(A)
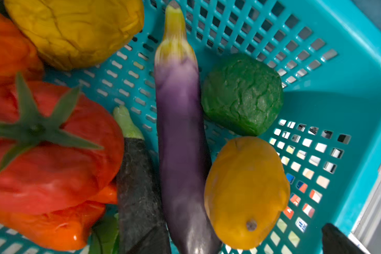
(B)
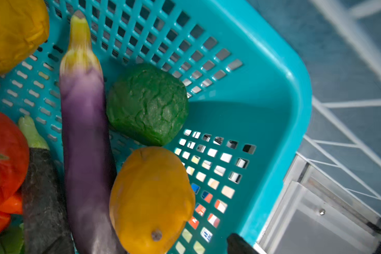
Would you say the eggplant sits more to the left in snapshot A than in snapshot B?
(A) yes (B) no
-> (B)
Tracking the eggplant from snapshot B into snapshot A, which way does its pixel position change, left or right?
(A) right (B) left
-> (A)
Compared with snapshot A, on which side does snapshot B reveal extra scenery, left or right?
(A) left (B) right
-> (B)
